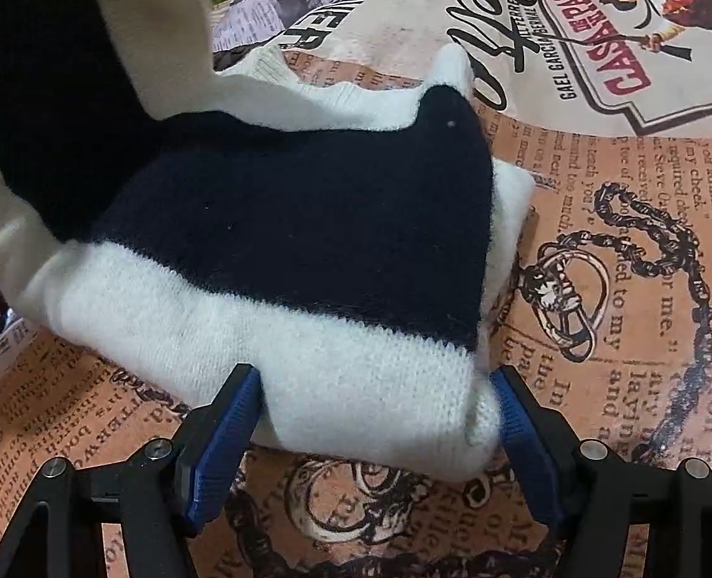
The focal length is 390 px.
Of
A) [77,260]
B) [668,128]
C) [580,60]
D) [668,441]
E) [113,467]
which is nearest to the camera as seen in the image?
[113,467]

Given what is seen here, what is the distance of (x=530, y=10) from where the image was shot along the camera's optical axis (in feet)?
0.909

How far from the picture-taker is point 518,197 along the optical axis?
16.0 cm

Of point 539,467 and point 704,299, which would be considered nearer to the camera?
point 539,467

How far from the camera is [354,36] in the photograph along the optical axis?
0.806 ft

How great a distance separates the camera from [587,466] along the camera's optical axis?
65mm

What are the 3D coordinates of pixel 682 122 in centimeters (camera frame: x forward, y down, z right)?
(16.2, -10.5, 20.6)

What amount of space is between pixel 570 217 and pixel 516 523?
0.151 m

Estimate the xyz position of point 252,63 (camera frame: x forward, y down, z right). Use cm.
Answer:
(25.0, -17.0, -8.0)

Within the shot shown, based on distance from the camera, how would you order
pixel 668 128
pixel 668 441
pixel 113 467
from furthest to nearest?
pixel 668 128 > pixel 668 441 > pixel 113 467

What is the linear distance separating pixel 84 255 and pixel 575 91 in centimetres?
32.0

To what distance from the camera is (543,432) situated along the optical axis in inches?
3.07

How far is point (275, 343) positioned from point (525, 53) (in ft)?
0.982

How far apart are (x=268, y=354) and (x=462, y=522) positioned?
0.080 m

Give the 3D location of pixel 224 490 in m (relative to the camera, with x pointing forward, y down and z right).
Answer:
(0.079, 0.048, -0.031)

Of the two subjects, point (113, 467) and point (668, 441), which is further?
point (668, 441)

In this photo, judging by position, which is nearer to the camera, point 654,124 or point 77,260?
point 77,260

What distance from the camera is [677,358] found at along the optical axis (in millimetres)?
107

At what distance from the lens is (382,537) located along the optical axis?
0.323 feet

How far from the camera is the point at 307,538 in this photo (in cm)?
9.8

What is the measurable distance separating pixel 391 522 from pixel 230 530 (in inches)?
1.95

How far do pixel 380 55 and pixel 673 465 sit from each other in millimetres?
291

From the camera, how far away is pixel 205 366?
0.392ft
